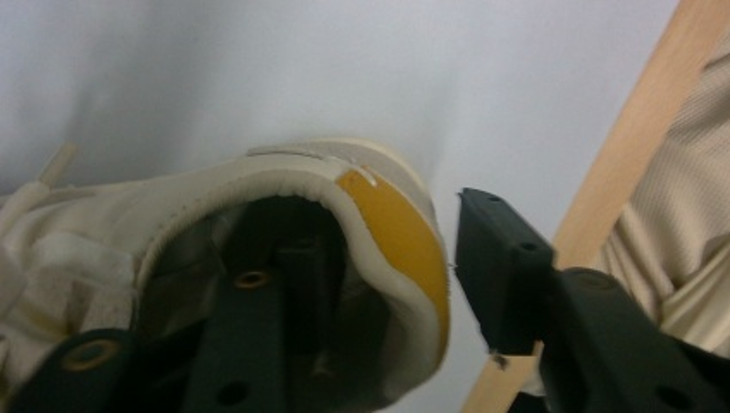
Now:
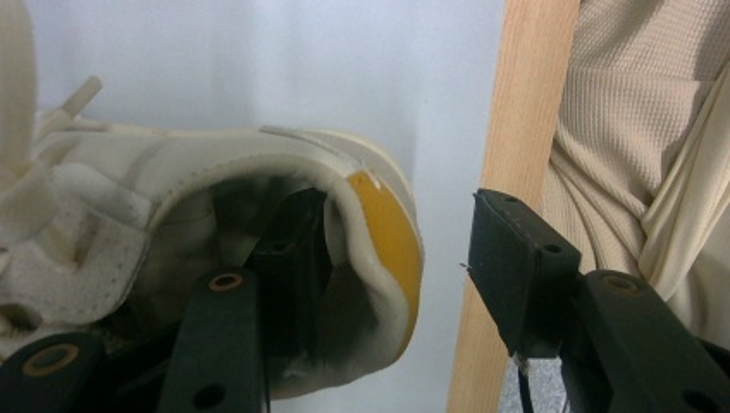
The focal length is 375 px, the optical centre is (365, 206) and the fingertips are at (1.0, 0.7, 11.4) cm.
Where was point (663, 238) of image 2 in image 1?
[683, 324]
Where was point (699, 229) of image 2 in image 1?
[723, 325]
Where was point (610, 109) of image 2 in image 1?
[676, 182]
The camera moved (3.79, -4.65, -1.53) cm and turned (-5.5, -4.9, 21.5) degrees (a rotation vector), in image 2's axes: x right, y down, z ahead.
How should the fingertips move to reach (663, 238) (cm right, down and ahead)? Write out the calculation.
Same point in image 1: (683, 324)
Lens distortion: small
Corrected for the turn = (683, 324) rotated by (5.5, 4.9, -21.5) degrees = (755, 156)
Parallax in x = 755 - 663 = 92 px
Pixels from centre = 755 - 365 = 390 px
Depth = (focal length × move right - pixels from centre × move ahead) / parallax = (375 × 3.79 - 390 × (-1.53)) / 92 = (1421.25 - (-596.7)) / 92 = 2017.95 / 92 = 21.9 cm
Right of the camera ≈ 17.6 cm
Down from the camera ≈ 1.9 cm
From the fingertips = (right, down, depth) - fingertips = (17.6, 1.9, 21.9) - (1.0, 0.7, 11.4) = (16.6, 1.2, 10.5) cm
Between the fingers? no
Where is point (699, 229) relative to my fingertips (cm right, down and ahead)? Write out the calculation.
Same point in image 1: (723, 325)
Lens distortion: small
Corrected for the turn = (723, 325) rotated by (5.5, 4.9, -21.5) degrees = (800, 141)
Parallax in x = 800 - 699 = 101 px
Pixels from centre = 800 - 365 = 435 px
Depth = (focal length × move right - pixels from centre × move ahead) / parallax = (375 × 3.79 - 435 × (-1.53)) / 101 = (1421.25 - (-665.55)) / 101 = 2086.8 / 101 = 20.7 cm
Right of the camera ≈ 18.7 cm
Down from the camera ≈ 1.3 cm
From the fingertips = (right, down, depth) - fingertips = (18.7, 1.3, 20.7) - (1.0, 0.7, 11.4) = (17.7, 0.6, 9.3) cm
Between the fingers? no
